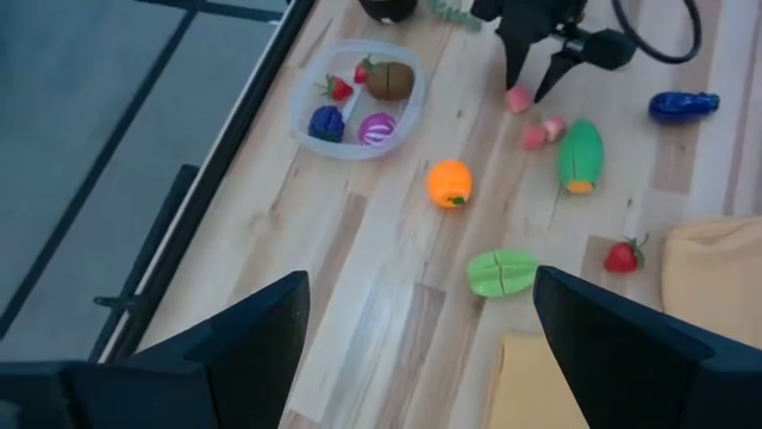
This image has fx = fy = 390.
Input: In the image, which direction should the light green ridged toy fruit located at (501, 269) be nudged to increase its distance from the ball located at (379, 124), left or right?
Output: Right.
Input: If this photo were flipped horizontally, left to right, would the red strawberry located at (623, 262) be on the left or right side of the light green ridged toy fruit located at (501, 269)?
Output: Left.
Input: Which sits closer to the frame's left border: the red strawberry located at (623, 262) or the ball located at (379, 124)?
Output: The ball.
